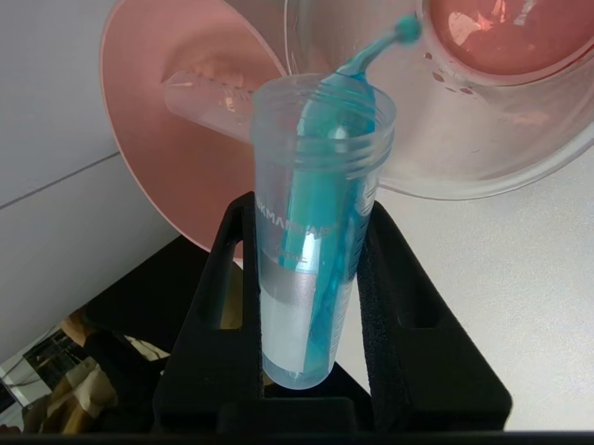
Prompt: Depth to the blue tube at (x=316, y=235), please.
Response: Estimated at 0.102 m.

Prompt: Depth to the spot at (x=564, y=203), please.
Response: Estimated at 0.197 m.

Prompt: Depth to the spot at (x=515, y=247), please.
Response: Estimated at 0.223 m.

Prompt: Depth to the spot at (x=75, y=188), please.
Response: Estimated at 0.386 m.

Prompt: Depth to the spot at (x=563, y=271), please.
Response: Estimated at 0.215 m.

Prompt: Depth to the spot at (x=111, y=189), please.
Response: Estimated at 0.442 m.

